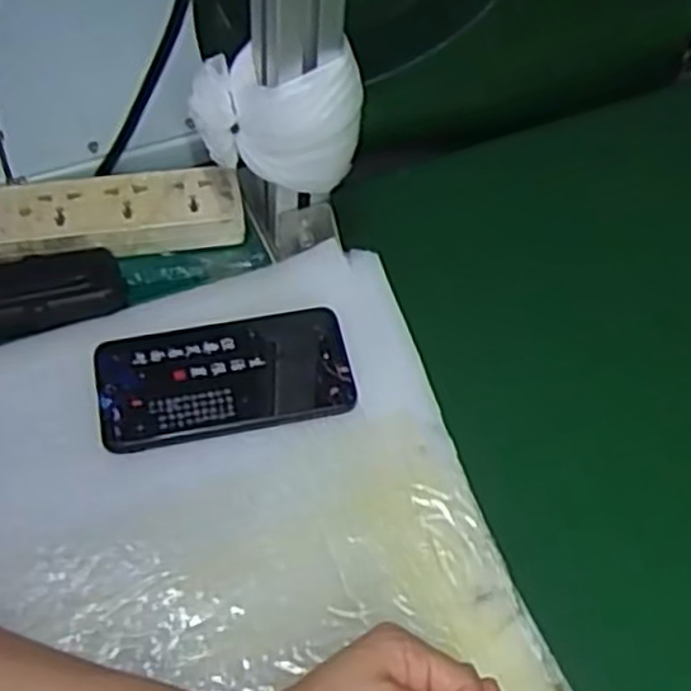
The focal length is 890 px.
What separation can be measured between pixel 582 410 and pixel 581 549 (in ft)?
0.417

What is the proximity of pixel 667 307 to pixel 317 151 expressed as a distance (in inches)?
14.34

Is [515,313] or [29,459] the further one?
[515,313]

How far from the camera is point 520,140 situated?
0.725 meters

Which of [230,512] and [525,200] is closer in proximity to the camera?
[230,512]

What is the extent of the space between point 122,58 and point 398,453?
478 millimetres

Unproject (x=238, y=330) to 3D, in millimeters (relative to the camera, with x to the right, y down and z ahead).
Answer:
(-69, -10, 582)

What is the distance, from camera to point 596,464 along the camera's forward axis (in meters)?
0.788

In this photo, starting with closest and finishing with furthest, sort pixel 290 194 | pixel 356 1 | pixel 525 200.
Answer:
pixel 290 194 < pixel 525 200 < pixel 356 1

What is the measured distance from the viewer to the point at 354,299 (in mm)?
597

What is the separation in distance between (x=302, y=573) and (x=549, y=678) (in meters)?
0.147

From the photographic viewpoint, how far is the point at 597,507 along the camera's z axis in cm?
79.5

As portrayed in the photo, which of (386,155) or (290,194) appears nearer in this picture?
(290,194)

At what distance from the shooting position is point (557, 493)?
0.799 meters

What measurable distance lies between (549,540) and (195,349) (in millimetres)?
405

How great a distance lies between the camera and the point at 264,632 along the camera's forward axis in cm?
49.2

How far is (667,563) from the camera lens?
78.1 cm

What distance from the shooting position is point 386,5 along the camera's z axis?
80.2 cm

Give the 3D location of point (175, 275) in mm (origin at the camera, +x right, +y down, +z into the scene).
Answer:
(-124, -51, 651)

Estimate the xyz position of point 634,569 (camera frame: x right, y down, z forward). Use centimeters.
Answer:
(25.4, 19.7, 79.0)

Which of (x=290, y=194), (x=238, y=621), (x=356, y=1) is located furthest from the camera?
(x=356, y=1)

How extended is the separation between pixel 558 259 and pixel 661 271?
8.3 centimetres

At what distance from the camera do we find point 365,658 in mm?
412
